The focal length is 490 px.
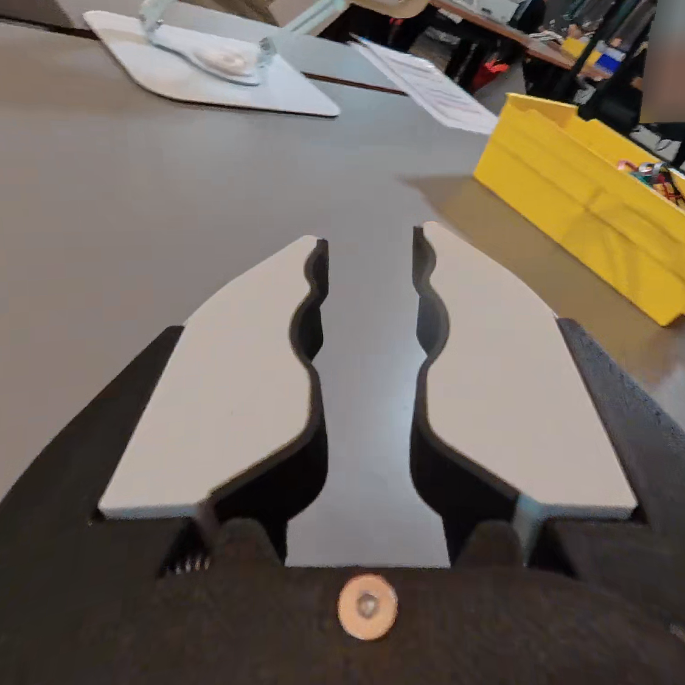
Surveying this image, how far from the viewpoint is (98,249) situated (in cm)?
25.8

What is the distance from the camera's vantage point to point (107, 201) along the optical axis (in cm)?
28.5

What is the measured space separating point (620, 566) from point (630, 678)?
13 millimetres

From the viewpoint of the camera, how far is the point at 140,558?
6.4 centimetres

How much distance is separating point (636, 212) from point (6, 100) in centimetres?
52.2

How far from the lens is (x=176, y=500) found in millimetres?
69

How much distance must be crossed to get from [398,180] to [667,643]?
462 mm

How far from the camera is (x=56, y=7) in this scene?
43.1 centimetres

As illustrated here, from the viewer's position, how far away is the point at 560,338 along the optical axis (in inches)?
3.46

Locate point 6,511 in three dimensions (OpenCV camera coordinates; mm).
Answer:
(-42, 20, 70)

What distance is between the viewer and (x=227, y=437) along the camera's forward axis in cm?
7.6

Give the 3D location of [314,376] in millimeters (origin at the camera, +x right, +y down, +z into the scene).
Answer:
(-4, 5, 85)

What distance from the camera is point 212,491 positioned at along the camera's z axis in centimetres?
7.0

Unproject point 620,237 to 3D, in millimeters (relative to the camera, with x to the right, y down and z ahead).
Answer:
(283, -109, 466)

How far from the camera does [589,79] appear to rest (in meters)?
3.50

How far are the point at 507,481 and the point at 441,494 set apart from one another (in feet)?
0.04
